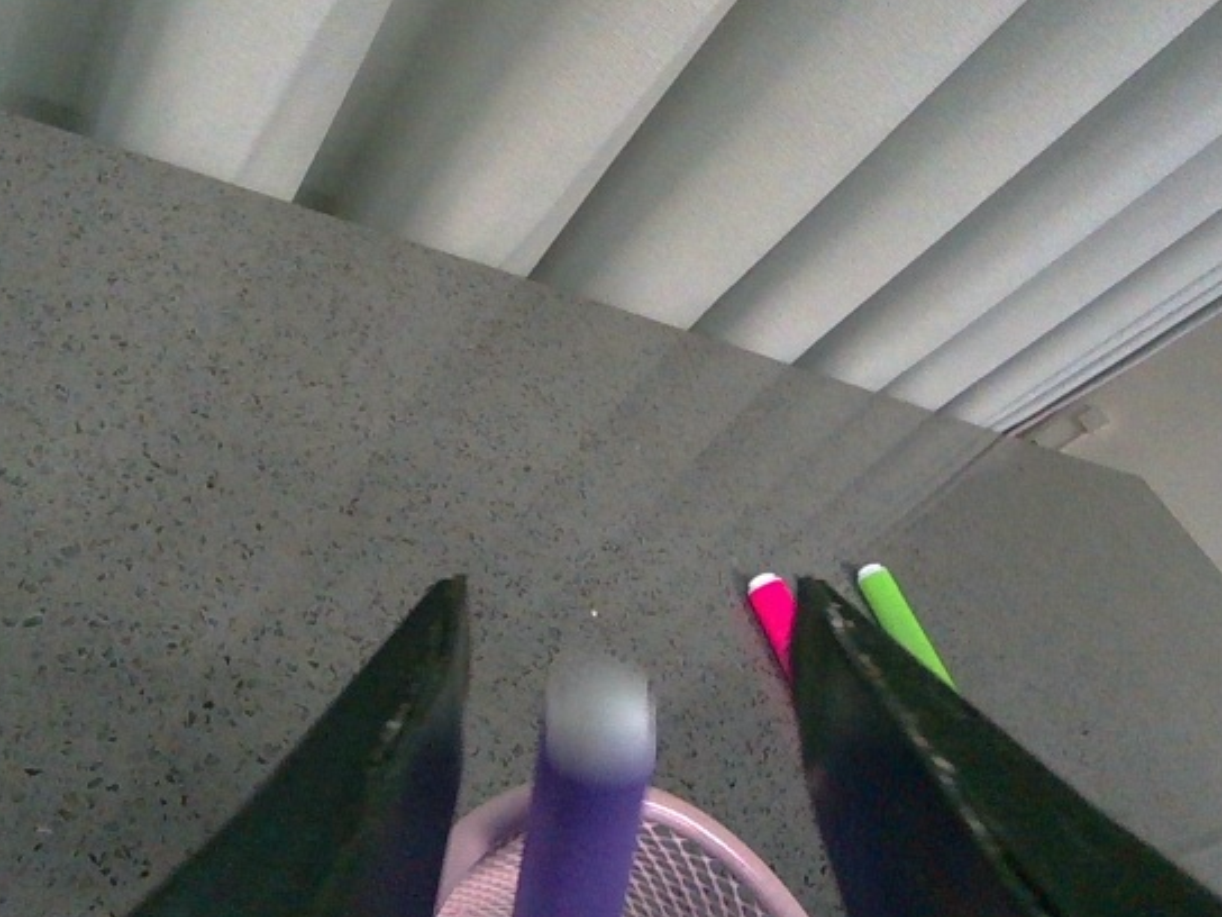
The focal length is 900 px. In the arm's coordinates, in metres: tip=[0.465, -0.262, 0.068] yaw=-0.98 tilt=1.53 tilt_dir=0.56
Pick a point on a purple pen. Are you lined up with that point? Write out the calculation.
Purple pen: pixel (596, 747)
Going straight down, the gripper lands: below the image
Gap right in the image ≈ -0.002 m
Gap up in the image ≈ -0.018 m (measured in the arm's xy plane; from this camera angle, the point appears above the landing spot)
Image right, in the arm's axes = (cos(yaw), sin(yaw)) = (cos(-0.98), sin(-0.98)) = (0.557, -0.830)
Image up, in the arm's axes = (-sin(yaw), cos(yaw)) = (0.830, 0.557)
Move = gap right × image right + gap up × image up = -0.002 × (0.557, -0.830) + (-0.018) × (0.830, 0.557) = (-0.016, -0.008) m
New position = tip + move = (0.465, -0.262) + (-0.016, -0.008) = (0.449, -0.270) m
Distance to move = √((-0.016)² + (-0.008)²) = 0.018 m
Lined up (within 0.02 m)? 0.018 < 0.02, so yes
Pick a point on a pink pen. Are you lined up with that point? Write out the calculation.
Pink pen: pixel (771, 596)
Going straight down, the gripper lands: below the image
Gap right in the image ≈ 0.184 m
Gap up in the image ≈ 0.209 m
Image right, in the arm's axes = (cos(yaw), sin(yaw)) = (cos(-0.98), sin(-0.98)) = (0.557, -0.830)
Image up, in the arm's axes = (-sin(yaw), cos(yaw)) = (0.830, 0.557)
Move = gap right × image right + gap up × image up = 0.184 × (0.557, -0.830) + 0.209 × (0.830, 0.557) = (0.276, -0.036) m
New position = tip + move = (0.465, -0.262) + (0.276, -0.036) = (0.741, -0.298) m
Distance to move = √(0.276² + (-0.036)²) = 0.278 m
Lined up (within 0.02 m)? 0.278 ≥ 0.02, so no
